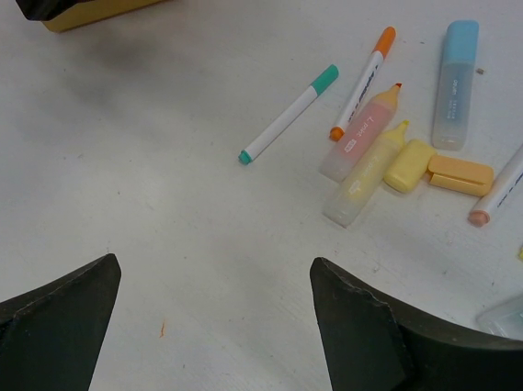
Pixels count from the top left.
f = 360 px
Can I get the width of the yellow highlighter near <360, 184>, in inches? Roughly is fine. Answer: Around 1 inch
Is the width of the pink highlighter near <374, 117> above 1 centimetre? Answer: Yes
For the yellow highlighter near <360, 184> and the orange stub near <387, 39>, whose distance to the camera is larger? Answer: The orange stub
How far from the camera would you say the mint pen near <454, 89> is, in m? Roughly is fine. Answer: Around 0.29 metres
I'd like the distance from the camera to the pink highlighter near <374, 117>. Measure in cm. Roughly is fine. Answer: Around 30 centimetres
